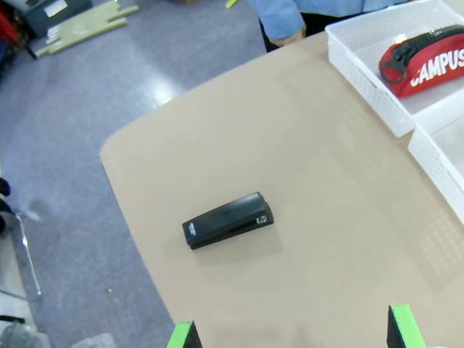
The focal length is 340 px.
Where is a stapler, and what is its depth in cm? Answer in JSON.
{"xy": [230, 221], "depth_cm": 43.0}
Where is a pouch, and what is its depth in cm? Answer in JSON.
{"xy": [431, 59], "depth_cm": 47.7}
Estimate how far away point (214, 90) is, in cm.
54.7
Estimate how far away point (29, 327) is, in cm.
130.2
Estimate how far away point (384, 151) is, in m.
0.499
